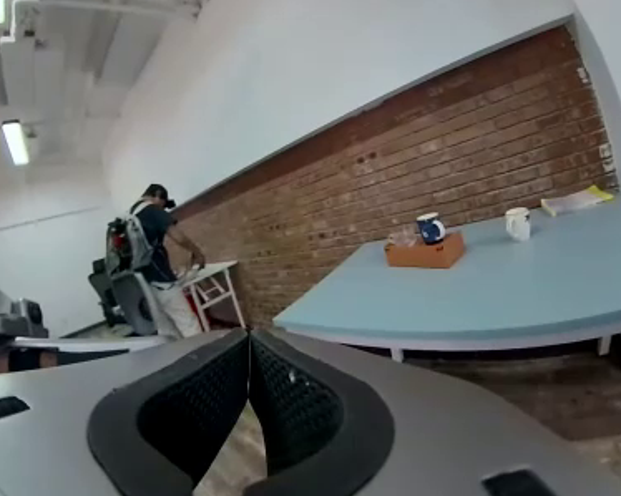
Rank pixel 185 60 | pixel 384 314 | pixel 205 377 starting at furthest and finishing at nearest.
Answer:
pixel 185 60 → pixel 384 314 → pixel 205 377

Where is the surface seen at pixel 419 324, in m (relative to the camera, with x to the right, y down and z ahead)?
(0.250, 0.175, 0.576)

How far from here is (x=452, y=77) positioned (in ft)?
3.020

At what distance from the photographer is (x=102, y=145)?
3133mm

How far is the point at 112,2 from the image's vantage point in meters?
0.876

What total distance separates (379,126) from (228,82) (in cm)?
104.0

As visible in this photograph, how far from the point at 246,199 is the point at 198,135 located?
672mm

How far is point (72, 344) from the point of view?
0.098 meters

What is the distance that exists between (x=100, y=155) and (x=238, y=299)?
4025 millimetres

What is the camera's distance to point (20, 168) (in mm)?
2324

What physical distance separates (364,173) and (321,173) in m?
0.261

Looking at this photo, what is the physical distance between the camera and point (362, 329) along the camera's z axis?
63.3 centimetres

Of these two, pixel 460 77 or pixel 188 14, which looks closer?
pixel 460 77

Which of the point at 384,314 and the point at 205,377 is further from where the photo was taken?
the point at 384,314

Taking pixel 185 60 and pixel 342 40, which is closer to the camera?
pixel 342 40

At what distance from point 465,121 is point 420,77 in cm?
27.9

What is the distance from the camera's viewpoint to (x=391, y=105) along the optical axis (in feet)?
3.625

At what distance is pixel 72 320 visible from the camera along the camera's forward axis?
2.963 metres

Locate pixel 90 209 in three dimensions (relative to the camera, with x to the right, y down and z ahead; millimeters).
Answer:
(-3842, -576, 3319)

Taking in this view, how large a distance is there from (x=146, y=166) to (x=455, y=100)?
293.7 cm

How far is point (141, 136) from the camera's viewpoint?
7.536 ft

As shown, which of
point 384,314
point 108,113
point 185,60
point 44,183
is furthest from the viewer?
point 44,183

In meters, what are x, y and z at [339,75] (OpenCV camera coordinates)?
(0.172, -0.802, 1.040)
